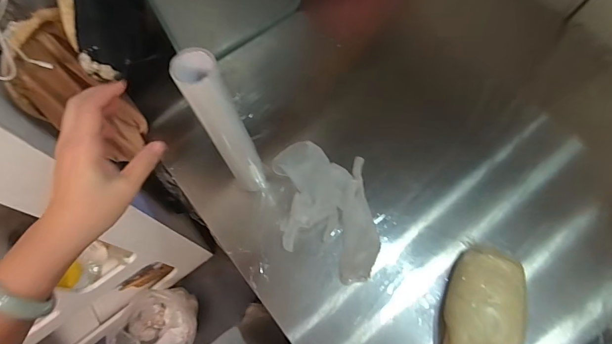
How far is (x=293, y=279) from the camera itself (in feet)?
1.95

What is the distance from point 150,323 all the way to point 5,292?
1164mm

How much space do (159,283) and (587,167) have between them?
1490 millimetres

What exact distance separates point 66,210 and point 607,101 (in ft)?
2.95

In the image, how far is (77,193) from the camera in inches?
12.06

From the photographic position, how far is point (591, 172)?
113.5 centimetres

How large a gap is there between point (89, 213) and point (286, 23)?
653 mm

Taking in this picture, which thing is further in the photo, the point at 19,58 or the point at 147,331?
the point at 147,331

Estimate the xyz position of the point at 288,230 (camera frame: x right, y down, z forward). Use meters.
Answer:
(-0.029, 0.095, 0.603)

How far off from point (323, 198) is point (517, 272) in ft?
0.99

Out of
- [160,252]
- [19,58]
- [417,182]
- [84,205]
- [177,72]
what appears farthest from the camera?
[417,182]

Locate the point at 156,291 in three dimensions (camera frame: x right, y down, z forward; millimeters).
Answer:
(-532, 425, 1307)

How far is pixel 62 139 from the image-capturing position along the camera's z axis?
0.32 meters

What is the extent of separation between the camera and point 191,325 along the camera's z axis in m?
1.25

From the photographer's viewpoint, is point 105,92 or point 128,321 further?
point 128,321

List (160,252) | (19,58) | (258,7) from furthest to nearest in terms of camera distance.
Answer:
(160,252), (258,7), (19,58)

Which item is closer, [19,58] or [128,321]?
[19,58]

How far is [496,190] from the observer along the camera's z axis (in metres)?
1.57

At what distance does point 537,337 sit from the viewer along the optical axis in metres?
1.38

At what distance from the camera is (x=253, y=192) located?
0.65 m

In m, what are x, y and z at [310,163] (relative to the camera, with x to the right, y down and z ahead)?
(0.008, -0.014, 0.645)

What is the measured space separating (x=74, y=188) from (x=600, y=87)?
90.3 cm

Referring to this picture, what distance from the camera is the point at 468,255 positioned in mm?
549
